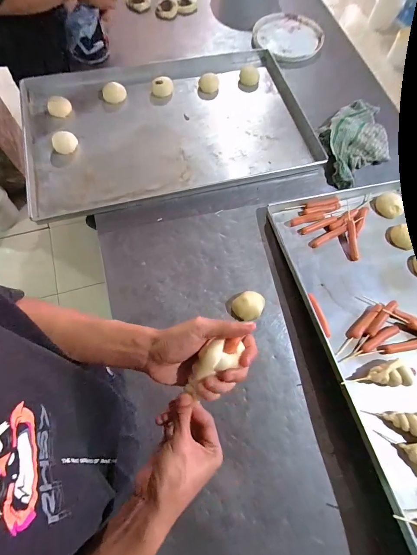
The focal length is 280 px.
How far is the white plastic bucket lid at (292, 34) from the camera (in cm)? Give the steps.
Opposite edges: (252, 38), (324, 38)
Physical span ≈ 23.1 cm
Span in pixels = 324 - 252 = 72 px
Distance from the camera = focal length * physical span / span in pixels = 280 * 23.1 / 72 = 89.8 cm
